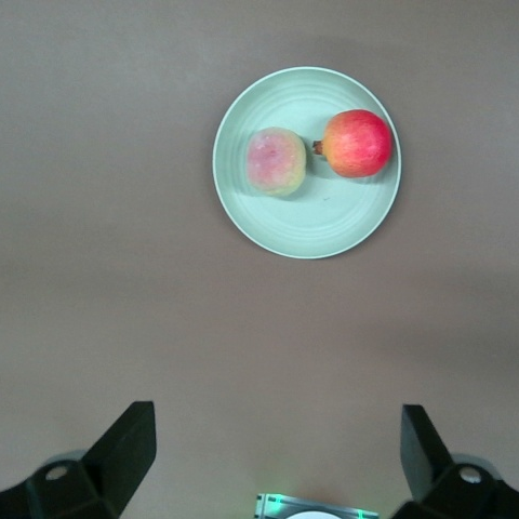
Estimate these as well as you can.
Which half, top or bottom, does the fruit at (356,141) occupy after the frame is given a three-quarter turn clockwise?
top
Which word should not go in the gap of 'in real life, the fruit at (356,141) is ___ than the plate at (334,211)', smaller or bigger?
bigger
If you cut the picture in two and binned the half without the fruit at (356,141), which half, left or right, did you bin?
left
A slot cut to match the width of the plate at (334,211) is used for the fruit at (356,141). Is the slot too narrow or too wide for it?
too wide
